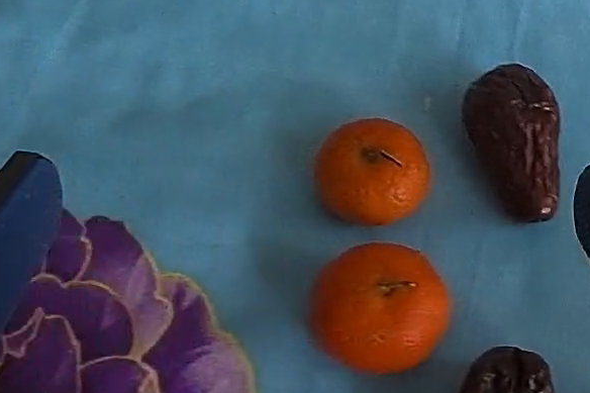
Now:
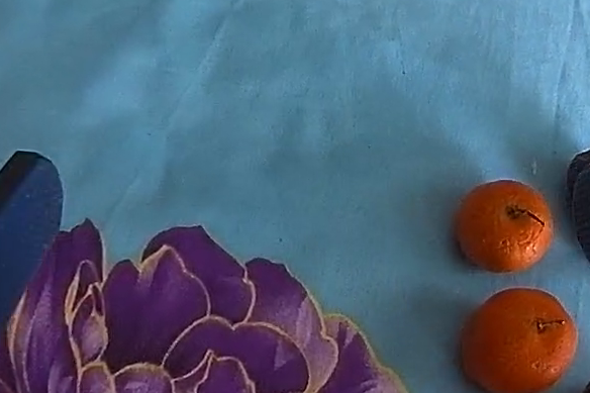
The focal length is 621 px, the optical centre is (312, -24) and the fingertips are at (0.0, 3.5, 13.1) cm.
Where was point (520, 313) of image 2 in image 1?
[361, 273]
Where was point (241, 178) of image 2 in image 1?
[93, 136]
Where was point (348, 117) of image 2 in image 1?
[208, 66]
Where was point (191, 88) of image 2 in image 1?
[52, 53]
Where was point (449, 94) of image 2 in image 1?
[323, 31]
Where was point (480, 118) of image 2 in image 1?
[359, 54]
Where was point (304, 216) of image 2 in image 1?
[151, 171]
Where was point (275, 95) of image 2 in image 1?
[133, 51]
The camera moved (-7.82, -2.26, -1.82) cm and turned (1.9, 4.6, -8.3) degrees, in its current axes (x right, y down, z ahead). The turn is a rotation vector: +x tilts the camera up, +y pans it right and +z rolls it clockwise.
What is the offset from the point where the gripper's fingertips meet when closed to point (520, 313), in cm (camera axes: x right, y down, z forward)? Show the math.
In image 1: (361, 273)
Lens distortion: too large to triangulate
Depth ≈ 17.1 cm
Right of the camera ≈ 6.7 cm
Down from the camera ≈ 10.9 cm
Offset = (right, down, depth) − fingertips = (6.7, 10.9, 17.1) − (0.0, 3.5, 13.1) = (6.7, 7.4, 4.0) cm
Between the fingers? no
